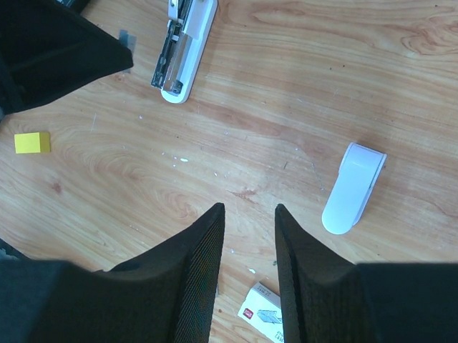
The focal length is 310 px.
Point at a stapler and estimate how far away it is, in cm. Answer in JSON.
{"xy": [191, 13], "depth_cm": 26.3}
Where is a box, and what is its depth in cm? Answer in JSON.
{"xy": [260, 309], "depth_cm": 26.6}
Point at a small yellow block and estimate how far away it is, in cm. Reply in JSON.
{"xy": [31, 143], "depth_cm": 38.0}
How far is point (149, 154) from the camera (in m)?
0.323
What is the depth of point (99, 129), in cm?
34.9
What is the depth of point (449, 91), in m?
0.215
